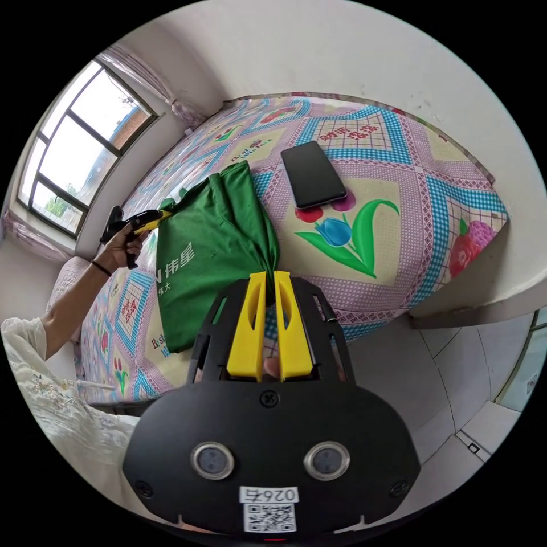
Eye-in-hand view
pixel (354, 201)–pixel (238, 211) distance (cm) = 18.1
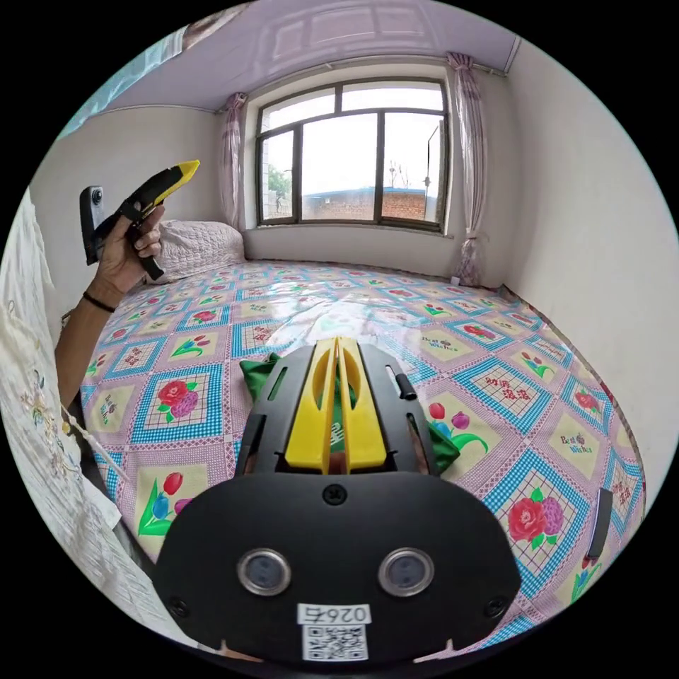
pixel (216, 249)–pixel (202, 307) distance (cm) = 129.4
